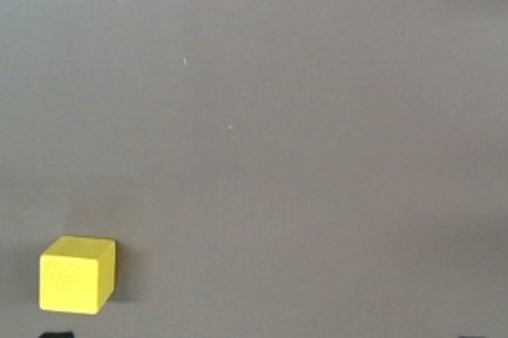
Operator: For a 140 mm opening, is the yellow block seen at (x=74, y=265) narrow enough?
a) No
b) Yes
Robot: b
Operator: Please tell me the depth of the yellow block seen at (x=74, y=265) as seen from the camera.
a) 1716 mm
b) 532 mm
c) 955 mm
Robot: b
